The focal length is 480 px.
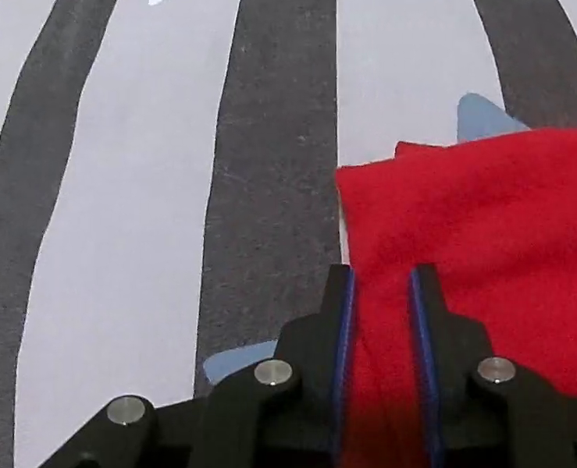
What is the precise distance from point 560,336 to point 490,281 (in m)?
0.028

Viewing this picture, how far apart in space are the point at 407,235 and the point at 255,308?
5.0 centimetres

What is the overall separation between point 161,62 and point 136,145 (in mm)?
43

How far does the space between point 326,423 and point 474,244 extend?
8.0 centimetres

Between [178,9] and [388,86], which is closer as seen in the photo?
[388,86]

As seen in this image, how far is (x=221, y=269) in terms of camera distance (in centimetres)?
15.0

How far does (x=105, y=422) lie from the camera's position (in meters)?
0.076

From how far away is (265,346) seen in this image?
138 millimetres

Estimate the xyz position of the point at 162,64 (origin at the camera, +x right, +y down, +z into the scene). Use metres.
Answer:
(-0.055, -0.069, 0.190)

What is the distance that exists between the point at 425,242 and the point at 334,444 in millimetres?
79

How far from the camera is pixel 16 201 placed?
17.1 centimetres

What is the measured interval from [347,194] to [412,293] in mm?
44

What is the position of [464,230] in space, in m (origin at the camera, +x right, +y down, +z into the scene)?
(0.053, 0.000, 0.138)

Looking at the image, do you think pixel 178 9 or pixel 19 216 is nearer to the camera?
pixel 19 216

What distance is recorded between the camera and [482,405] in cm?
7.7

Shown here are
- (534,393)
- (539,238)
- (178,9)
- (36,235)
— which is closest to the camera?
(534,393)

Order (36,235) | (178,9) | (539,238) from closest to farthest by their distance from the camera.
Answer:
(539,238) → (36,235) → (178,9)

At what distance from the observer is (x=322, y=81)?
176 millimetres

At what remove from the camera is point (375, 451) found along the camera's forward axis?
12.4cm

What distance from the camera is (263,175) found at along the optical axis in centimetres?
16.2

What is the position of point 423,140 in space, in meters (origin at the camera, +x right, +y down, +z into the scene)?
(0.047, -0.033, 0.160)

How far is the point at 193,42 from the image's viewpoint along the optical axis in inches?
7.63

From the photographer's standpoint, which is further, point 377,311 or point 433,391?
point 377,311
